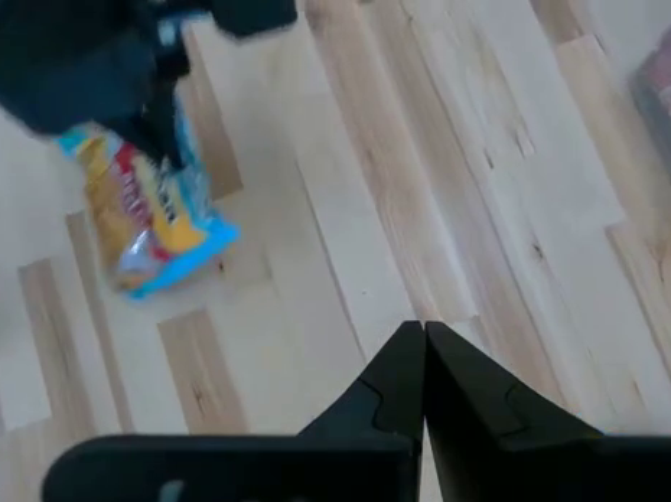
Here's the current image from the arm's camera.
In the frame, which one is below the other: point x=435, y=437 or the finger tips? Point x=435, y=437.
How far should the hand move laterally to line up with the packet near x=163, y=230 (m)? 0.142 m to the left.
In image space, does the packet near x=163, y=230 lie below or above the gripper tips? Above.
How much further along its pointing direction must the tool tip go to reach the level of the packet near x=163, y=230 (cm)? About 17.5 cm.
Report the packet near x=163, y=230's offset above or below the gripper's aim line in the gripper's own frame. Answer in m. 0.025 m down.
